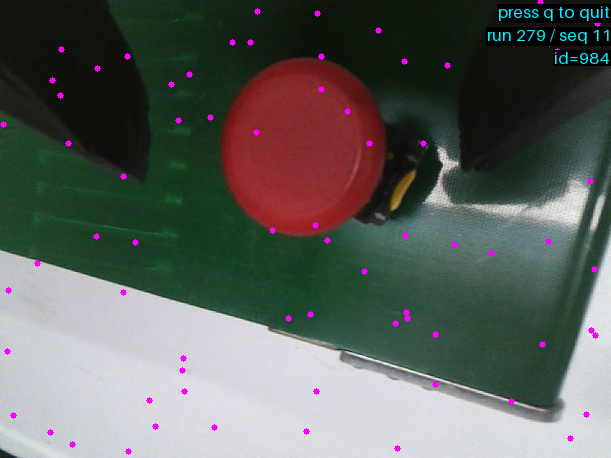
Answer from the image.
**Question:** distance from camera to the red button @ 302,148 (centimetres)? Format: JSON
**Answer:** {"value_cm": 10.8}

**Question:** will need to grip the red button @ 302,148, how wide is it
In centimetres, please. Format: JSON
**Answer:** {"value_cm": 4.0}

